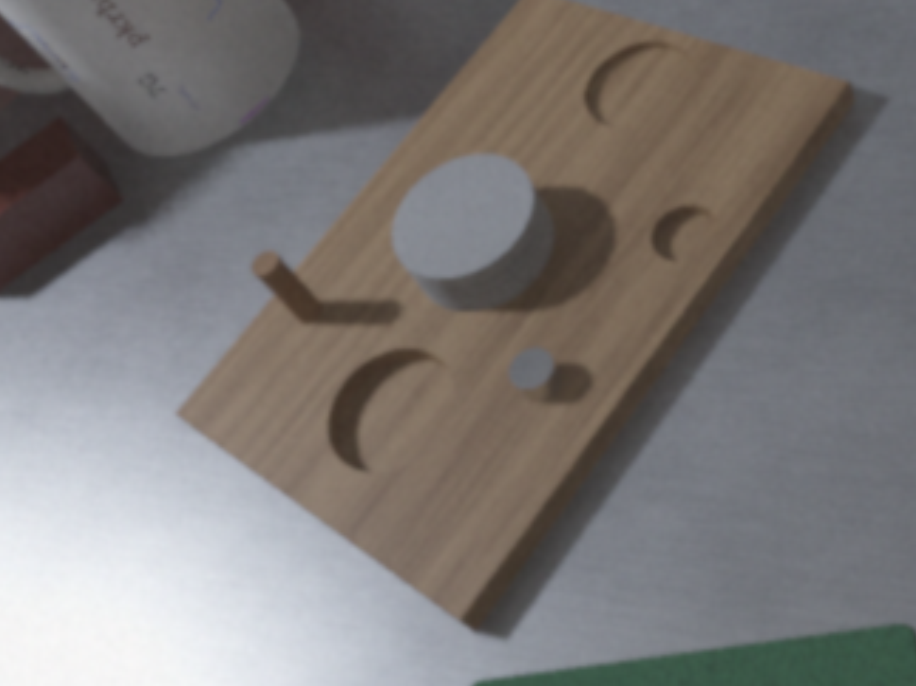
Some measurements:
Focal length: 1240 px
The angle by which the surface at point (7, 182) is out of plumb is 90°.
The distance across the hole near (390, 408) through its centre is 4 cm.
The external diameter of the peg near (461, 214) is 5 cm.
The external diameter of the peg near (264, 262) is 1 cm.
